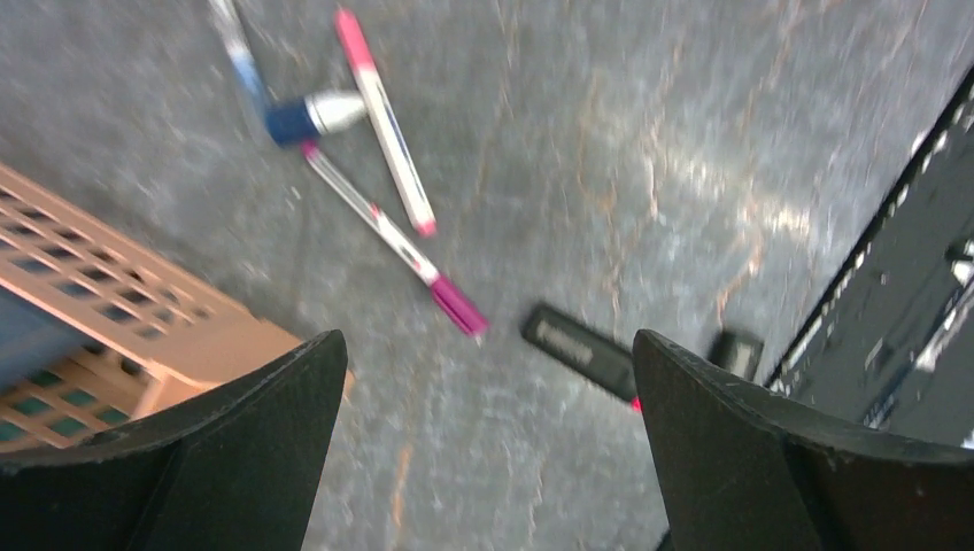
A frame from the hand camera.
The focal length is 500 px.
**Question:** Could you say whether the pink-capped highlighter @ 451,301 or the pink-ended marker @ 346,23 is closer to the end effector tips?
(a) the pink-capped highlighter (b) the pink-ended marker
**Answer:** a

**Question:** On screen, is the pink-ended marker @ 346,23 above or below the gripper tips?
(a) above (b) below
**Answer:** a

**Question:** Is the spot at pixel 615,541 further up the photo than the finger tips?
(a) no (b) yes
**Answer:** a

